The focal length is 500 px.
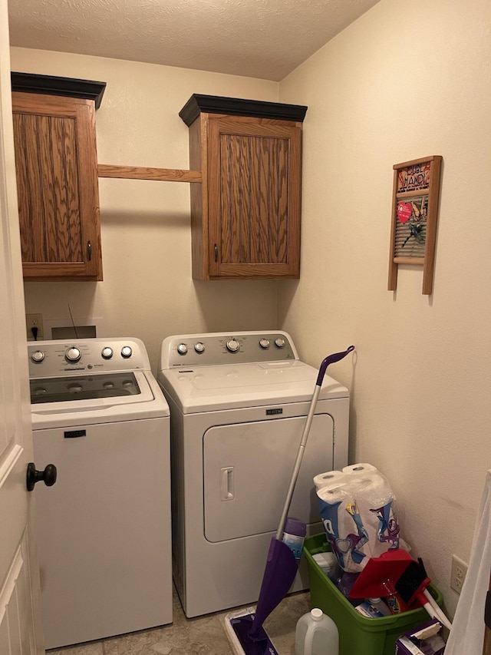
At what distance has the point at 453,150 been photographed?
62.4 inches

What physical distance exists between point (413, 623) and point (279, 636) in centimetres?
57

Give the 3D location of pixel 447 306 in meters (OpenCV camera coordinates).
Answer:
(0.66, -0.07, 1.64)

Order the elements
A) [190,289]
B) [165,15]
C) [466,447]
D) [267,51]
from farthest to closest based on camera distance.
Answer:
[190,289] → [267,51] → [165,15] → [466,447]

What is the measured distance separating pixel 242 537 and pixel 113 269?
1.48 meters

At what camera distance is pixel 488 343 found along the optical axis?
1.49m

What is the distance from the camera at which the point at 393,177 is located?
187 cm

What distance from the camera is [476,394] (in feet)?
5.06

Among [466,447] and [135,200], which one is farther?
[135,200]

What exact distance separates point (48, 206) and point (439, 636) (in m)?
2.20

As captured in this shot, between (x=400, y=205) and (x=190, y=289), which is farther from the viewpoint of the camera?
(x=190, y=289)

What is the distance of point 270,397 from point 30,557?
1.03 meters

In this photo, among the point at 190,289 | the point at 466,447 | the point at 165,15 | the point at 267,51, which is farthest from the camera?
the point at 190,289

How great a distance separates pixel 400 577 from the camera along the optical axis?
1.70 metres

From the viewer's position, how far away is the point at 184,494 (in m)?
1.93

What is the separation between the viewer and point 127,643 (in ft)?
6.25

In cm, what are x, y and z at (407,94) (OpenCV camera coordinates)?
(58, -83, 177)

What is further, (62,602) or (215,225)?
(215,225)

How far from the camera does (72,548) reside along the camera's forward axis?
5.93 ft

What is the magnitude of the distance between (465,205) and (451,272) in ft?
0.70

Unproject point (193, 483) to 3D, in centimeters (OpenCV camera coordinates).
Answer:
(-20, 60, 192)

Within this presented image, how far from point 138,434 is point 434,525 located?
3.62 ft

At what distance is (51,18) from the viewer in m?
2.05
